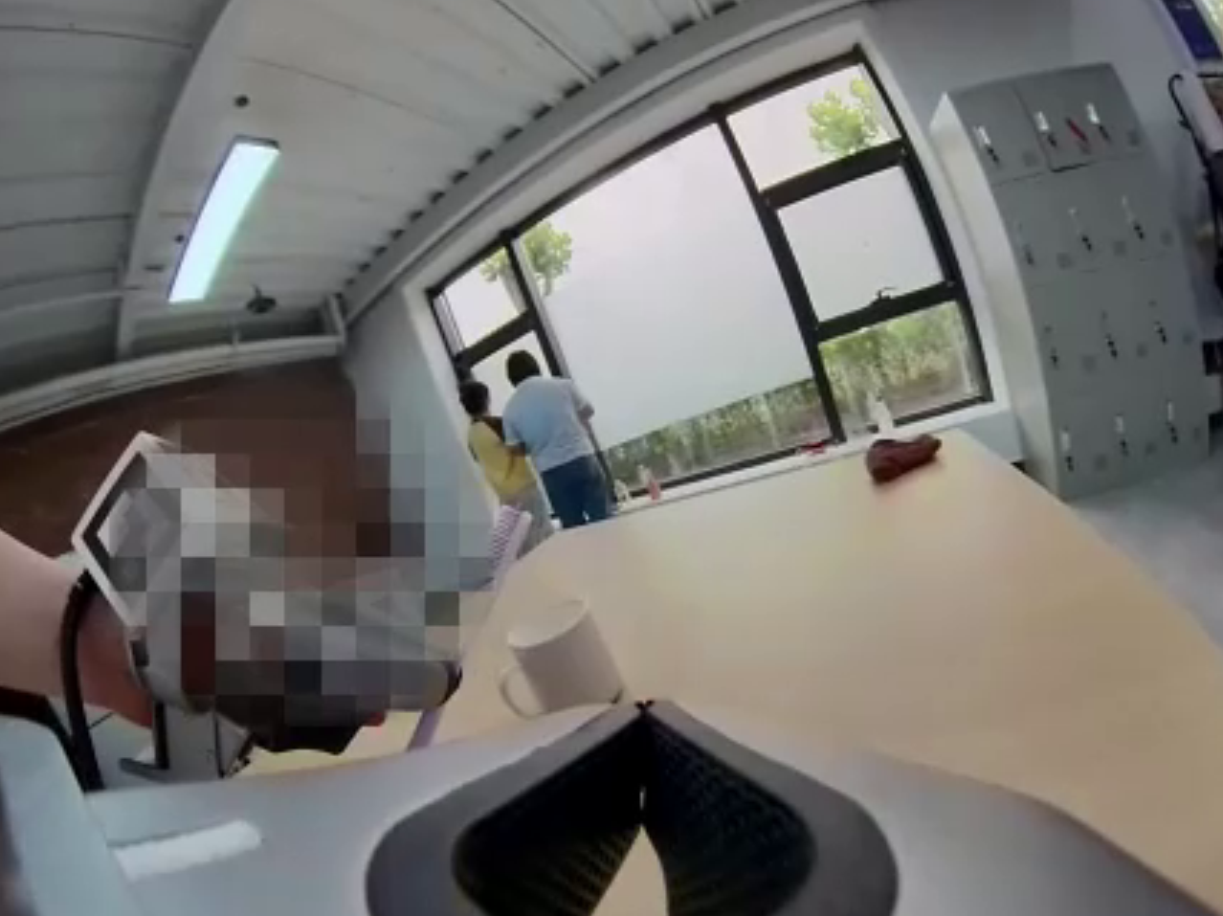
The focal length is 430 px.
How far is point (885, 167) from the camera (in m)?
1.90
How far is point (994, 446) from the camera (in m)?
1.94
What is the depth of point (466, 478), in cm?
335.2
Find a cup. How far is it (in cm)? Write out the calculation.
Position in the image: (564, 667)
Edges: (510, 666), (606, 649)
Apparent size = sqrt((606 - 510)^2 + (666 - 649)^2) = 97 px
Real size ≈ 8.7 cm
Distance from the camera = focal length * real size / apparent size = 430 * 8.7 / 97 = 38.6 cm
